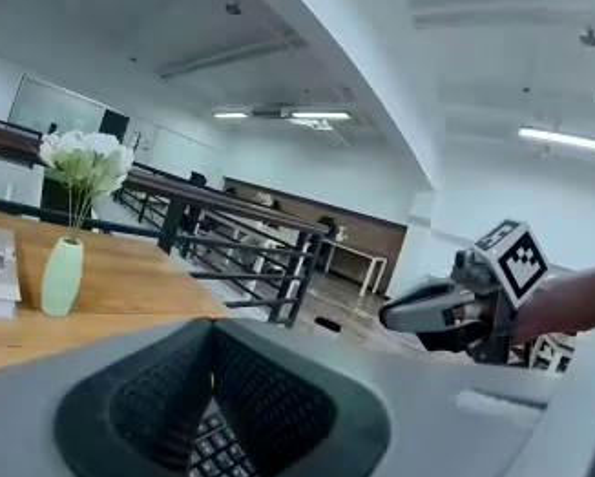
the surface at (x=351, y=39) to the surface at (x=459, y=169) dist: 410 centimeters
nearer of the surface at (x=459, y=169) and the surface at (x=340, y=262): The surface at (x=459, y=169)
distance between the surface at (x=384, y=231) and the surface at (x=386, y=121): 318 centimeters
